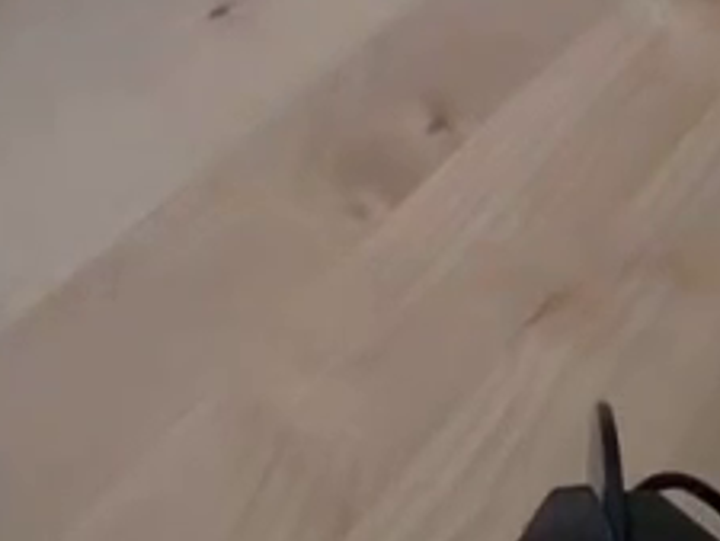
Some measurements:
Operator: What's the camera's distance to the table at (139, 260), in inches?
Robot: About 9.6 inches.
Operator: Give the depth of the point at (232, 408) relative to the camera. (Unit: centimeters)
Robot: About 21.9 centimeters.
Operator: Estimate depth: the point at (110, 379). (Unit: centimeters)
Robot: About 22.4 centimeters.
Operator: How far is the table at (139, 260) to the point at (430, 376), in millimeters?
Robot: About 71 millimeters.
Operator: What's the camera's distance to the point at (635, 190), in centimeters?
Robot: About 25.7 centimeters.
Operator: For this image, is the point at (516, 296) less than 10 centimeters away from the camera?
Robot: Nope.
